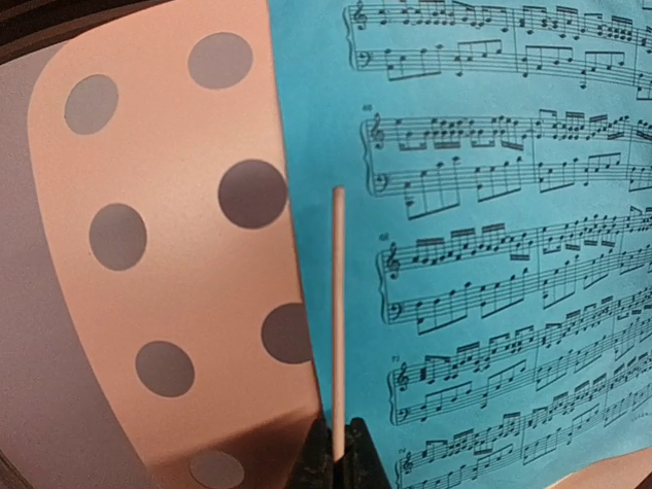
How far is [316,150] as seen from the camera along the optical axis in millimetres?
95

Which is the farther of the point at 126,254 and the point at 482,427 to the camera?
the point at 482,427

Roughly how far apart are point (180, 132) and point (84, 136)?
0.101 ft

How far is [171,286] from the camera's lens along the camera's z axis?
0.090m

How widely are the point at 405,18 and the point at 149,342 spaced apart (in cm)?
12.8

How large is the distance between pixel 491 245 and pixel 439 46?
68 mm

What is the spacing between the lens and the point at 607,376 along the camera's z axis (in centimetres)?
11.7

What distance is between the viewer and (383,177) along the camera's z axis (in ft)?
0.328

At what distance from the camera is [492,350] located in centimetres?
11.1

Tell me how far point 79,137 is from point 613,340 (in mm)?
217

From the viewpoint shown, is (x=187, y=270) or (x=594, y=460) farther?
(x=594, y=460)

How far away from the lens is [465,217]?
0.106 m

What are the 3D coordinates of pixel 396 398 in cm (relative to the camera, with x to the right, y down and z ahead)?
(2.4, 5.3, 11.0)

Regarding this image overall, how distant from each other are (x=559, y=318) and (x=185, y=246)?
0.133m

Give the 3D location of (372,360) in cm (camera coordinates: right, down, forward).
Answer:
(1.5, 3.7, 10.7)

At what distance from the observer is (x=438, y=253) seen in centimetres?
10.6

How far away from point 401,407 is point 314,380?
33 mm

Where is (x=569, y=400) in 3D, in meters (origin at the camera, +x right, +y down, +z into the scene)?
(0.107, 0.068, 0.116)

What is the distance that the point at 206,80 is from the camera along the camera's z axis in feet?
0.279

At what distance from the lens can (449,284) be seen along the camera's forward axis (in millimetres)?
107
